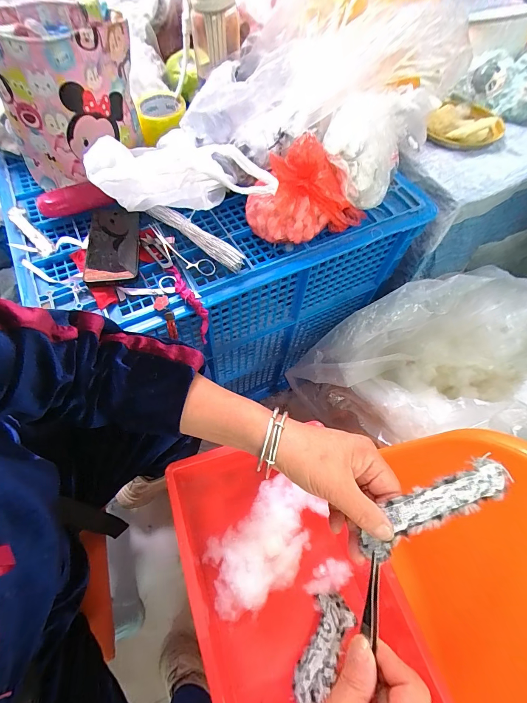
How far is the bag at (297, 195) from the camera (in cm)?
44.6
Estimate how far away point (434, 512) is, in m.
0.244
